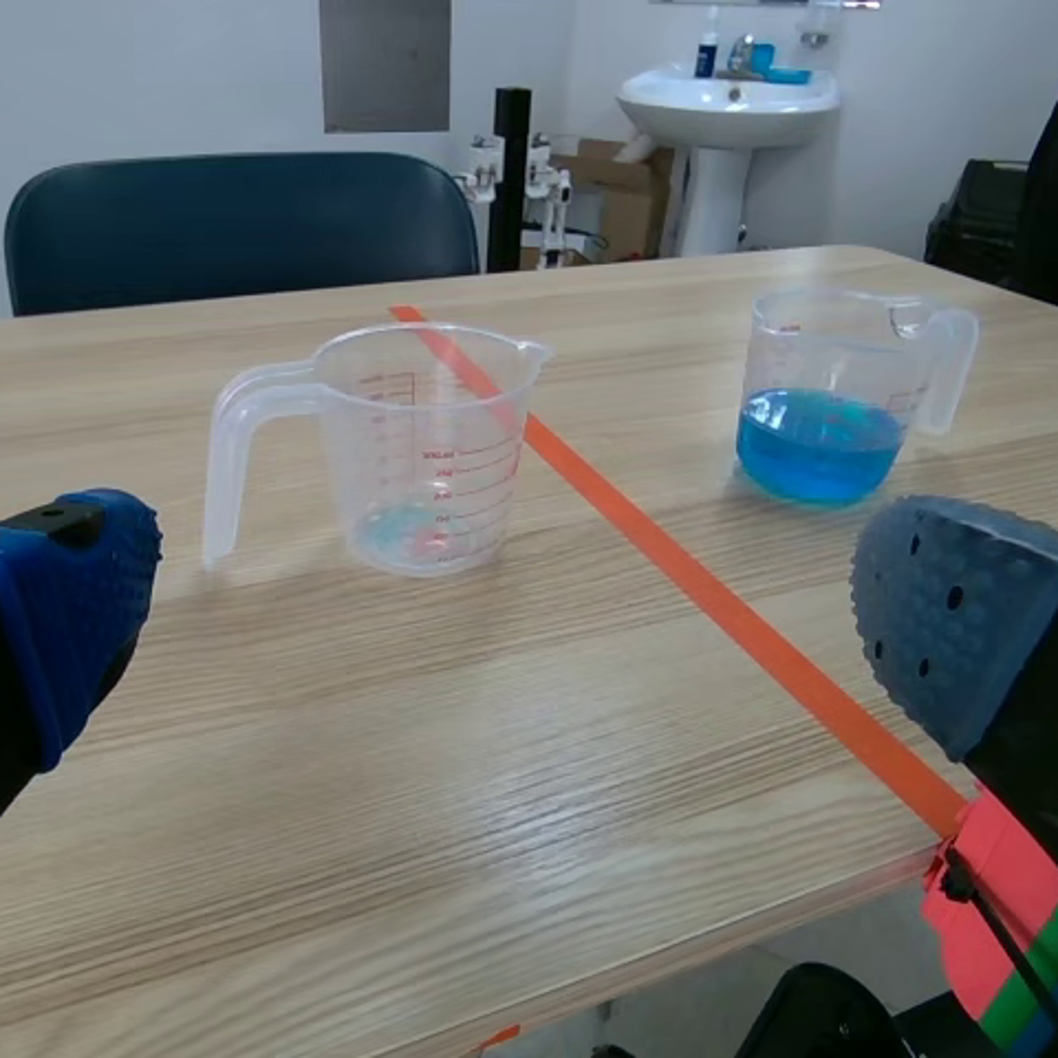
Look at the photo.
Say someone nudges the blue solution at (816, 446) straight toward the middle of the picture. Would it slide left or right?
(A) left (B) right
Answer: A
Reading the image from its top edge downward, does the blue solution at (816, 446) come after the orange-red strip at (909, 776)?
(A) yes (B) no
Answer: B
